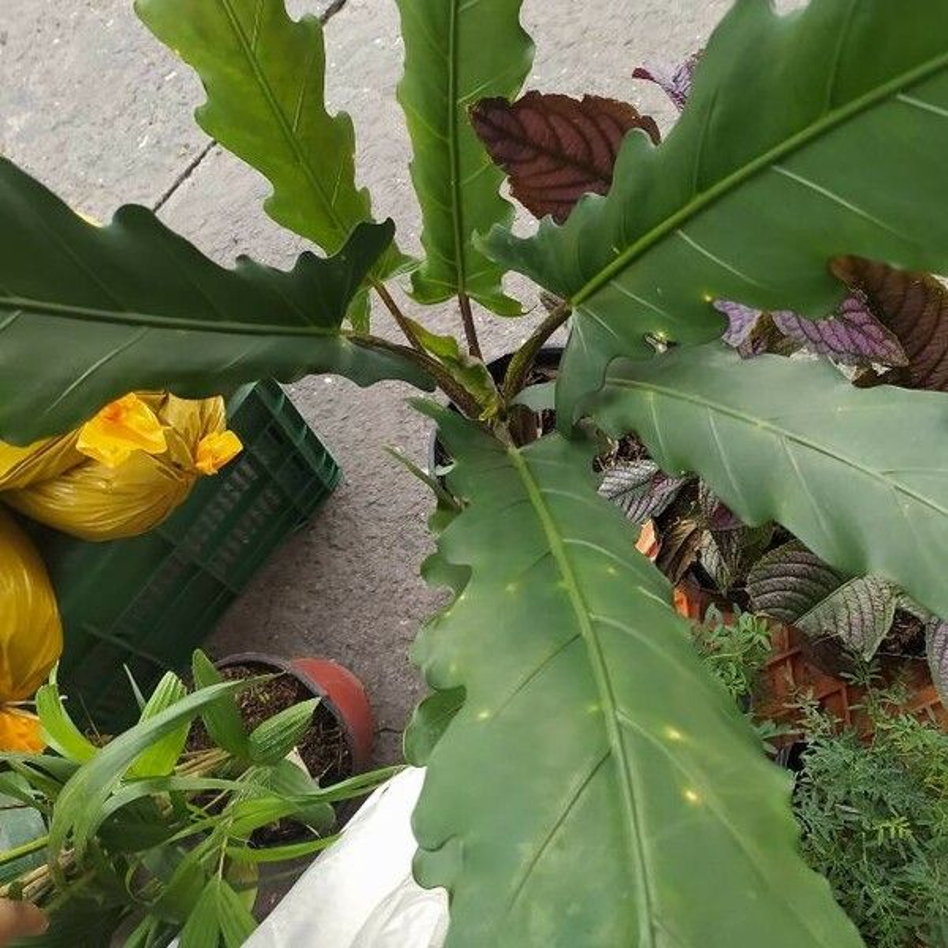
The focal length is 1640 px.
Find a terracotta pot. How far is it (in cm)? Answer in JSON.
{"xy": [331, 695], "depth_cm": 185.7}
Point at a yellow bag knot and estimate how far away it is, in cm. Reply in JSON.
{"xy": [122, 432], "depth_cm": 167.1}
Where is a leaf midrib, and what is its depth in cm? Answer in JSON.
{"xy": [602, 694], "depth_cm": 100.6}
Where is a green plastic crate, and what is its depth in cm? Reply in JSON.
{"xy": [182, 560], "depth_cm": 194.4}
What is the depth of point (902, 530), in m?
1.061
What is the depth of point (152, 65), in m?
2.526
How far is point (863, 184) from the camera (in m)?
0.992
